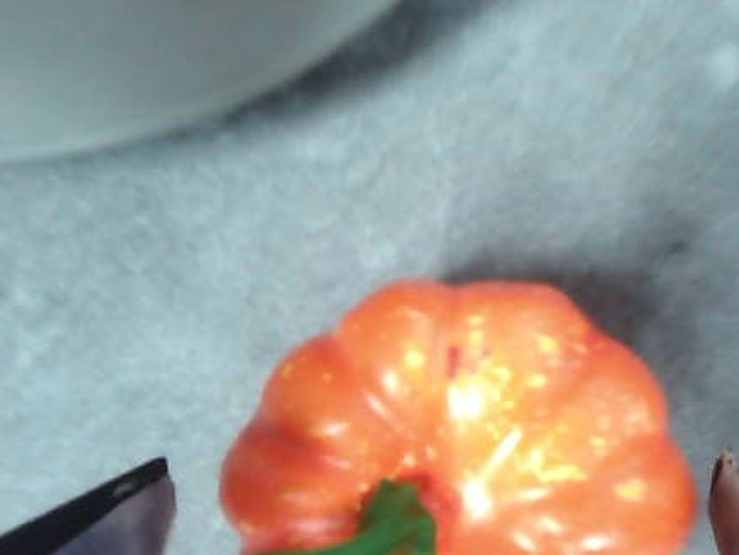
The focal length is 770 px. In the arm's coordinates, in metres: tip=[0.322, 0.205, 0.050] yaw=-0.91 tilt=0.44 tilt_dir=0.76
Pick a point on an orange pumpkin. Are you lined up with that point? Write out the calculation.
Orange pumpkin: at (456, 490)
Spot straight below the gripper: (445, 479)
Error right in the image ≈ 0.002 m
Error up in the image ≈ 0.000 m
Image right, in the arm's axes = (cos(yaw), sin(yaw)) = (cos(-0.91), sin(-0.91)) = (0.614, -0.790)
Image up, in the arm's axes = (-sin(yaw), cos(yaw)) = (0.790, 0.614)
Move = error right × image right + error up × image up = 0.002 × (0.614, -0.790) + 0.000 × (0.790, 0.614) = (0.001, -0.002) m
Goal = tip + move = (0.322, 0.205) + (0.001, -0.002) = (0.323, 0.203) m
Length of the move = √(0.001² + (-0.002)²) = 0.002 m
Lined up (within 0.02 m)? 0.002 < 0.02, so yes
